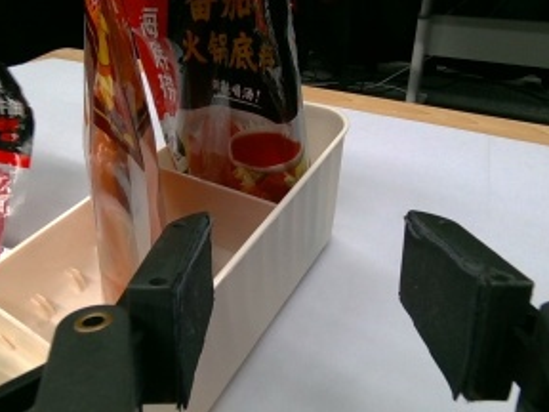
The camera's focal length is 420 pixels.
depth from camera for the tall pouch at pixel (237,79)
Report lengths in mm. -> about 220 millimetres
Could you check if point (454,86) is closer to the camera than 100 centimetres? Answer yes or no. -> no
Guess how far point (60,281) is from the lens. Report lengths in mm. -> about 255 millimetres
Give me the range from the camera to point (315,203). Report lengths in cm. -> about 23.0 centimetres
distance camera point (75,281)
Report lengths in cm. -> about 26.2 centimetres
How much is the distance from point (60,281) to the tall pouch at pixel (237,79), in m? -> about 0.165 metres
